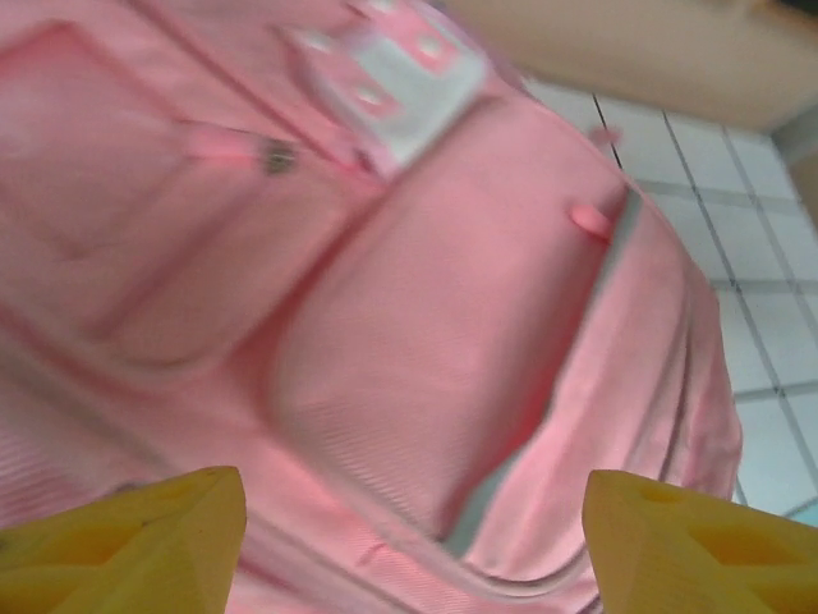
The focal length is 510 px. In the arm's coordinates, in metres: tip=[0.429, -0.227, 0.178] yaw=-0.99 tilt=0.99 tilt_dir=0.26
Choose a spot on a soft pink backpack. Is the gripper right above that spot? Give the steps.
Soft pink backpack: at (308, 256)
Where the gripper would land: (297, 521)
Error right in the picture ~ -0.007 m (measured in the arm's xy plane; from this camera angle, the point appears right of the landing spot)
Error up in the picture ~ 0.091 m
Picture right, in the arm's axes = (cos(yaw), sin(yaw)) = (cos(-0.99), sin(-0.99)) = (0.549, -0.836)
Picture up, in the arm's axes = (-sin(yaw), cos(yaw)) = (0.836, 0.549)
Move = error right * picture right + error up * picture up = -0.007 * (0.549, -0.836) + 0.091 * (0.836, 0.549) = (0.072, 0.056) m
Goal = tip + move = (0.429, -0.227) + (0.072, 0.056) = (0.501, -0.171) m
Length of the move = sqrt(0.072**2 + 0.056**2) = 0.091 m
Lined up (within 0.02 m)? 0.091 >= 0.02, so no
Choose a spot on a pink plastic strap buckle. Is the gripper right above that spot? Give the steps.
Pink plastic strap buckle: at (418, 31)
Where the gripper would land: (297, 521)
Error right in the picture ~ 0.034 m
Error up in the picture ~ 0.236 m
Picture right, in the arm's axes = (cos(yaw), sin(yaw)) = (cos(-0.99), sin(-0.99)) = (0.549, -0.836)
Picture up, in the arm's axes = (-sin(yaw), cos(yaw)) = (0.836, 0.549)
Move = error right * picture right + error up * picture up = 0.034 * (0.549, -0.836) + 0.236 * (0.836, 0.549) = (0.216, 0.101) m
Goal = tip + move = (0.429, -0.227) + (0.216, 0.101) = (0.645, -0.126) m
Length of the move = sqrt(0.216**2 + 0.101**2) = 0.238 m
Lined up (within 0.02 m)? 0.238 >= 0.02, so no
